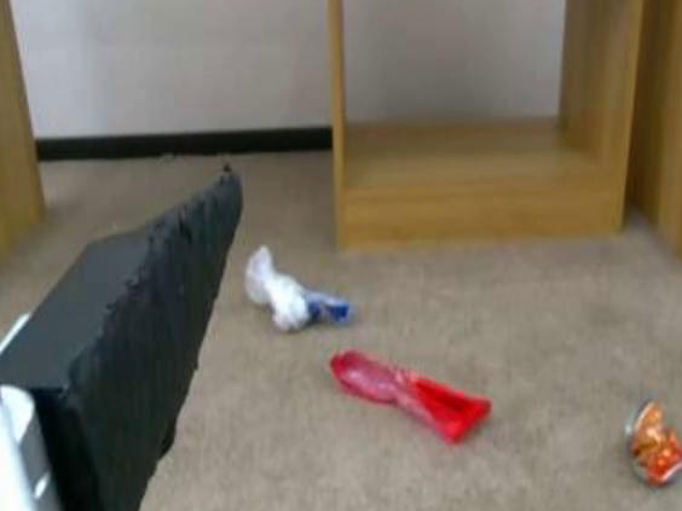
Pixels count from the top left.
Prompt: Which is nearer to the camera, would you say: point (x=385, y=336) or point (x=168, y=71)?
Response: point (x=385, y=336)

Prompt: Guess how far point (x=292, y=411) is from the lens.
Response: roughly 81.9 cm

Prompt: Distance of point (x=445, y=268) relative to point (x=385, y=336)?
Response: roughly 20.7 cm

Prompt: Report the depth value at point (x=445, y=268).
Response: roughly 107.3 cm

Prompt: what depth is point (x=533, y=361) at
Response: roughly 84.7 cm

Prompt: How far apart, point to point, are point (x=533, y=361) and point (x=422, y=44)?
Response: roughly 84.9 cm

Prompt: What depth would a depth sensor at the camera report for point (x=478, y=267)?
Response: roughly 106.4 cm

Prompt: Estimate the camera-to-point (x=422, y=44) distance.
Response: roughly 149.8 cm

